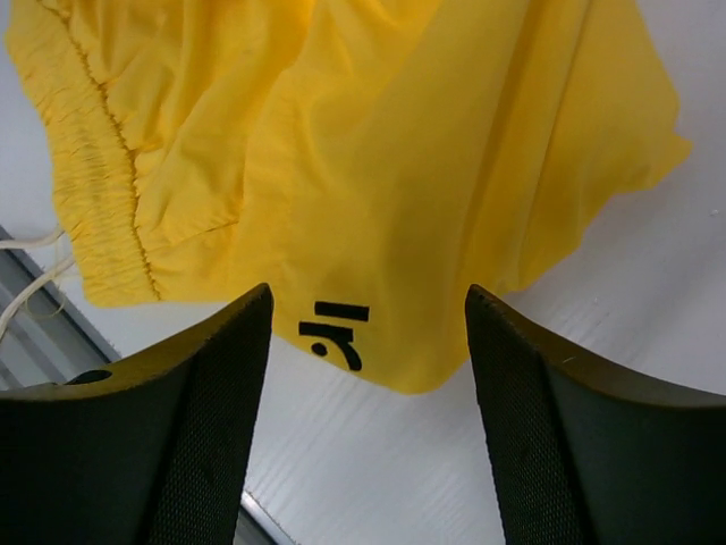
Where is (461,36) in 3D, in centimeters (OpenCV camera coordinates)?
(3.7, -9.2, 17.3)

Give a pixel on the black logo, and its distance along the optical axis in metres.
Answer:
(335, 330), 0.201 metres

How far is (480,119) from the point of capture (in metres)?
0.177

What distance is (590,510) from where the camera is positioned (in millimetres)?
71

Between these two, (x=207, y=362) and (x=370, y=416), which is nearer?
(x=207, y=362)

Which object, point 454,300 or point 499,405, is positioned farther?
point 454,300

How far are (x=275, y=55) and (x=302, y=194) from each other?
0.246 ft

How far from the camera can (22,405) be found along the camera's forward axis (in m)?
0.055

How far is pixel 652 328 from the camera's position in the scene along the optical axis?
186 mm

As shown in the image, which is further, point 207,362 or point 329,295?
point 329,295

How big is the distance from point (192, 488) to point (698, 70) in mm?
234

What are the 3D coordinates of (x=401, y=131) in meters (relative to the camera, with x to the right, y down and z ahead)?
(0.015, -0.058, 0.180)

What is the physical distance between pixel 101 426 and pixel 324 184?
0.461 feet

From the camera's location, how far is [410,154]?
0.180 metres

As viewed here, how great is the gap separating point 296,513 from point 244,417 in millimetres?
136

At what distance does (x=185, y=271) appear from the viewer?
23.4 cm

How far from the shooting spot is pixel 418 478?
21.3 cm

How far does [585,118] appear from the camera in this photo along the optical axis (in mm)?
176
